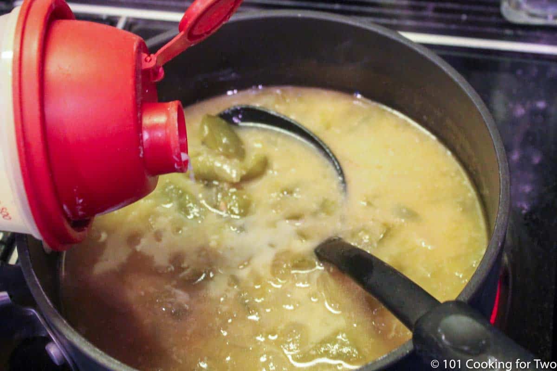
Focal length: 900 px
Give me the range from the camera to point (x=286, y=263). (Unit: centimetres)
47.7 cm
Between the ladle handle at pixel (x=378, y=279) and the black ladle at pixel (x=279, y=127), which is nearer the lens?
the ladle handle
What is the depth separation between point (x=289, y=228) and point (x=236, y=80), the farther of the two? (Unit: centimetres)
8.4 cm
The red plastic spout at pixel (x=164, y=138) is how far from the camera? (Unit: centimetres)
37.7 cm
